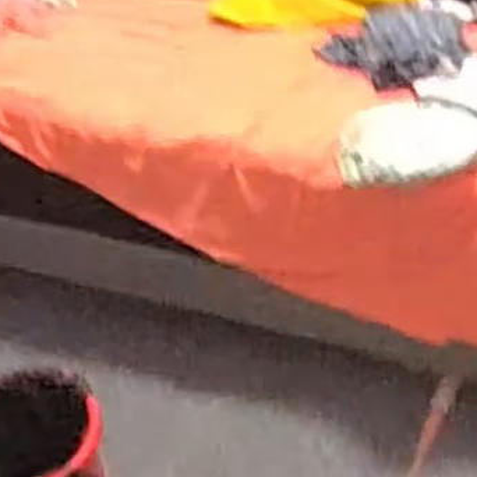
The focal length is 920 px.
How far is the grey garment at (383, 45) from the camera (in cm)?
177.6
